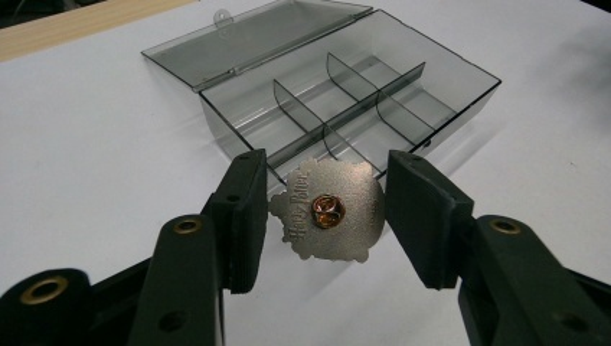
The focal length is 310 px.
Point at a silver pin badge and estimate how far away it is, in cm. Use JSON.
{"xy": [327, 208], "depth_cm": 10.3}
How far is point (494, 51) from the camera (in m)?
0.33
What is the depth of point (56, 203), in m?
0.20
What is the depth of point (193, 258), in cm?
6.1
